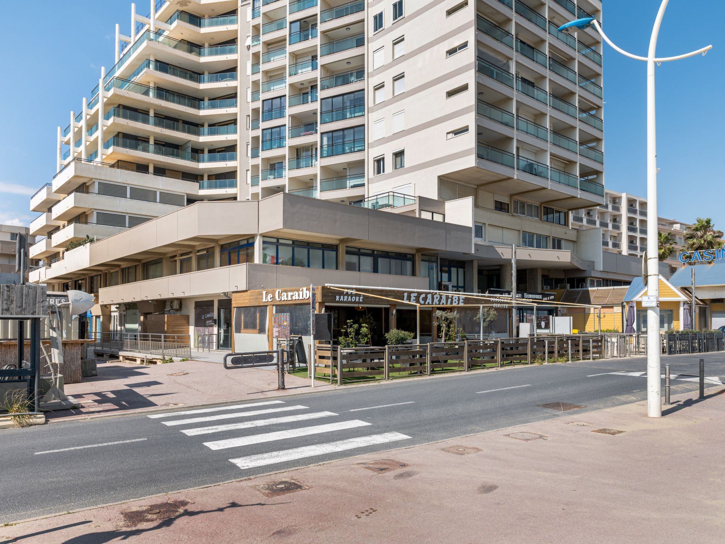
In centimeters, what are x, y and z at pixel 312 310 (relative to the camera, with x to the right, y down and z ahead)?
(-154, 119, 1694)

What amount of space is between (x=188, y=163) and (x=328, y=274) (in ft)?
95.8

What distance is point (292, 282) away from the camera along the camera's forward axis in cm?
3130

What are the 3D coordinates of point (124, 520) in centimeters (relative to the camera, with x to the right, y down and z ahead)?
(-253, 264, 584)

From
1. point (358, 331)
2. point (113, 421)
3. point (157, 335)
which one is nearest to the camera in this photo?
point (113, 421)

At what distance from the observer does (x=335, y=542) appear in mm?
5195

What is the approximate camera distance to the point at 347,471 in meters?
7.75

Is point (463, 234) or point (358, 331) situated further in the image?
point (463, 234)

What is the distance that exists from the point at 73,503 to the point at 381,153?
128 feet

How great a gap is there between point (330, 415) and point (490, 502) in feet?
20.6

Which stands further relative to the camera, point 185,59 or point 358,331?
point 185,59

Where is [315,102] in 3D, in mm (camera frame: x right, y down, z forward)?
(-4010, -14512, 46906)

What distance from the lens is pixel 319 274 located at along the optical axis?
32.2 meters

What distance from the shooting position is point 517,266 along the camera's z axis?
45531 millimetres

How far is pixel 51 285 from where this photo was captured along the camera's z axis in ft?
208

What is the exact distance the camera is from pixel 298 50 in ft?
158

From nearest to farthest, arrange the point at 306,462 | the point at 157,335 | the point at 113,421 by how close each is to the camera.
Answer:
the point at 306,462 → the point at 113,421 → the point at 157,335

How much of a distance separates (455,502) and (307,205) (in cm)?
2580

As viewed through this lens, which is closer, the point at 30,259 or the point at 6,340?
the point at 6,340

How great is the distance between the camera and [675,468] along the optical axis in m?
7.86

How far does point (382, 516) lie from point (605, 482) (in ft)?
10.4

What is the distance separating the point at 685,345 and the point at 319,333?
25.2m

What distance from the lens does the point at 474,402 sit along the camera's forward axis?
45.1 ft
